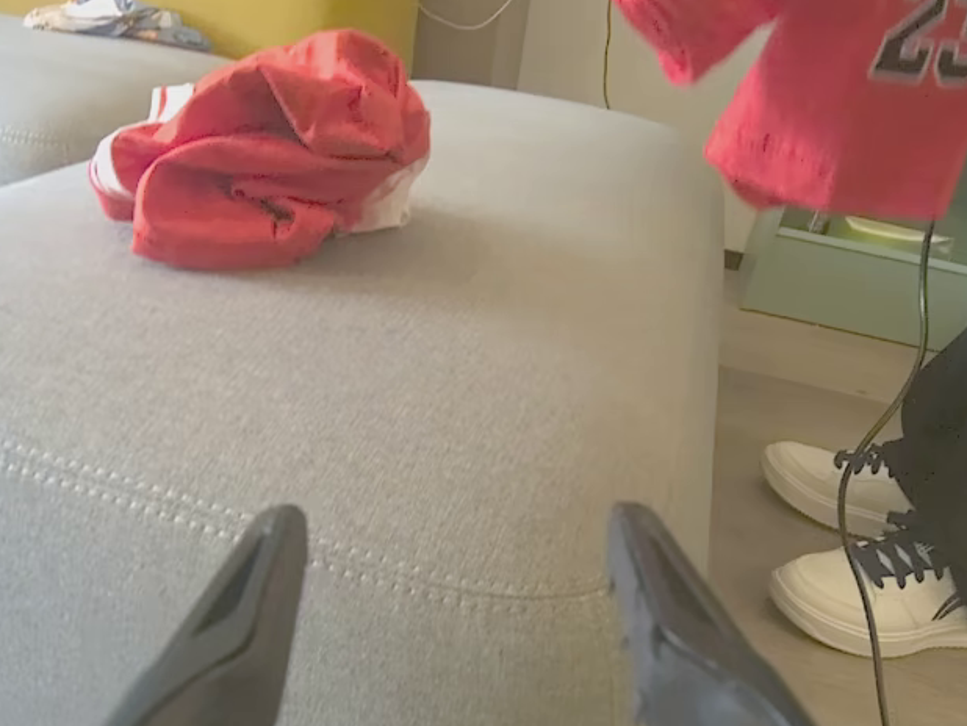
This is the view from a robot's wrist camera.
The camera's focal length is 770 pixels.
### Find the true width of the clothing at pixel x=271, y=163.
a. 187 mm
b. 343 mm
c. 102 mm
c

